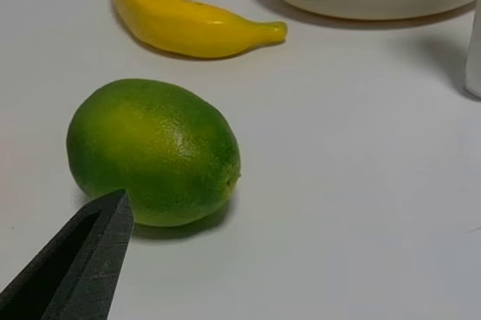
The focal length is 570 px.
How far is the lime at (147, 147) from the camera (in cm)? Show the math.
Actual span ≈ 7.4 cm
Edges: (77, 110), (231, 193)
Span in pixels = √((231 − 77)² + (193 − 110)²) = 175 px
Distance = focal length × actual span ÷ span in pixels = 570 × 7.4 ÷ 175 = 24.1 cm
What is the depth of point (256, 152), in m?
0.308
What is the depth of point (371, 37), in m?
0.410
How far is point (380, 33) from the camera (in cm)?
41.4
